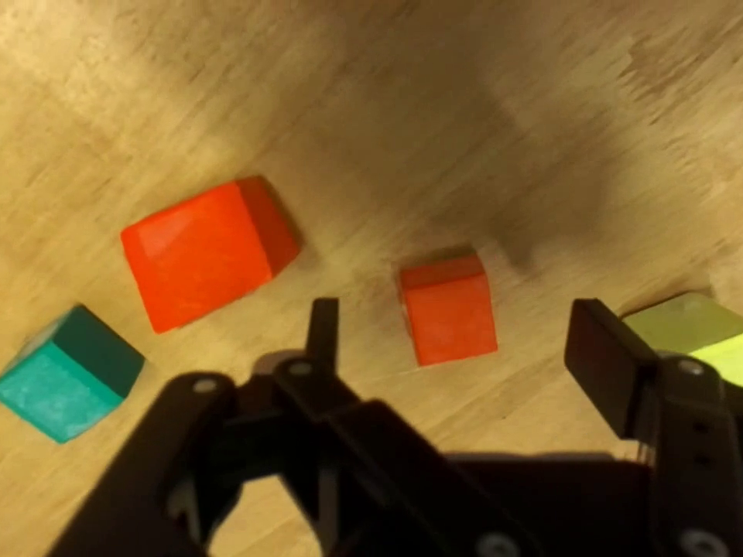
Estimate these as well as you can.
Input: If you stretched a string from the yellow block near x=703, y=329 straight to the small red block near x=453, y=321, how long would it be?
Output: 8.4cm
Input: Can you estimate how wide the small red block near x=453, y=321 actually is?
Output: 2.7cm
Input: I need the width of the larger red block near x=203, y=259.
Output: 3.2cm
Input: Pick the nearer of the green block near x=68, y=374 and the larger red block near x=203, y=259.
Output: the larger red block
